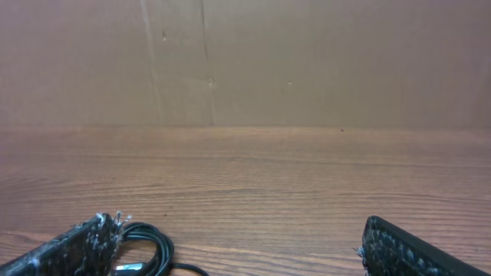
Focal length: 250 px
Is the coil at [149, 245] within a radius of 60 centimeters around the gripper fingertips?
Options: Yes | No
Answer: Yes
